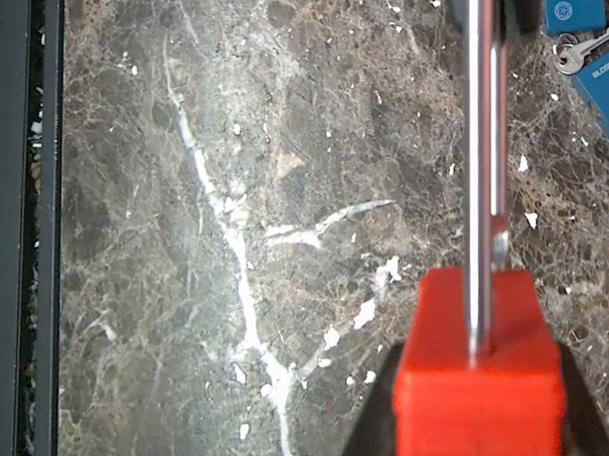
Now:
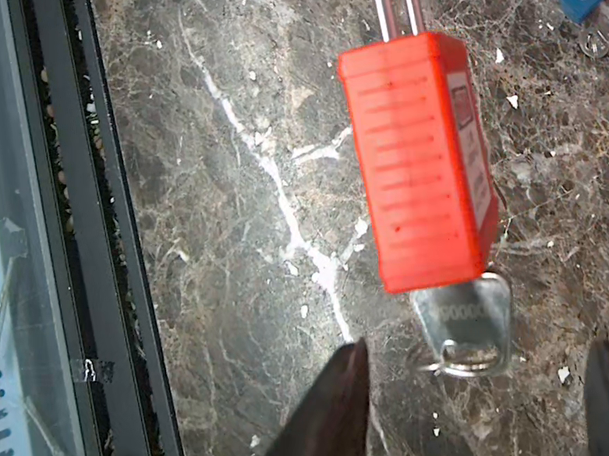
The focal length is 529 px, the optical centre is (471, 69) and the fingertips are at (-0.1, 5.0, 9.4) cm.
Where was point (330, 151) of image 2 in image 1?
[310, 237]
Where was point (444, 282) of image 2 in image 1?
out of view
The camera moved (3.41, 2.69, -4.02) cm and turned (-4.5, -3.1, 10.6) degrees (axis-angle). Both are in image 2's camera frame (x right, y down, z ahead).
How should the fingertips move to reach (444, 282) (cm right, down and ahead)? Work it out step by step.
Same point in image 1: out of view, so can't triangulate
Depth by eye ~ 10.1 cm
Right of the camera ~ -0.5 cm
Down from the camera ~ 3.8 cm
Offset = (right, down, depth) - fingertips = (-0.5, 3.8, 10.1) - (-0.1, 5.0, 9.4) = (-0.4, -1.2, 0.7) cm
If I closed now, would that point be between the fingertips? maybe
